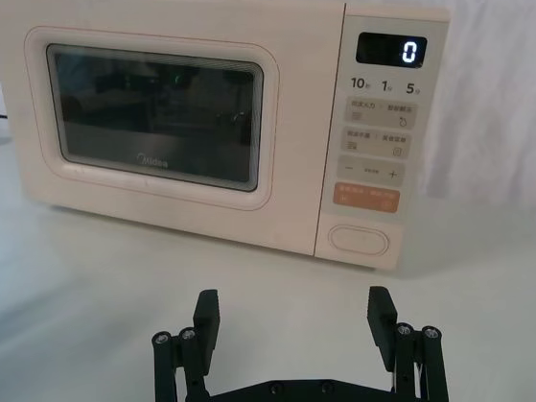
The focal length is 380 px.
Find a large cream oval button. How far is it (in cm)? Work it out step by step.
Location: (364, 241)
Endpoints: (329, 234), (388, 245)
Apparent size = sqrt((388 - 329)^2 + (245 - 234)^2) = 60 px
Actual size ≈ 5.6 cm
Depth = focal length * actual size / apparent size = 380 * 5.6 / 60 = 35.5 cm
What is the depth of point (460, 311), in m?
0.346
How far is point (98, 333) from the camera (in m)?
0.293
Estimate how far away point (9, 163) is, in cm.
56.1
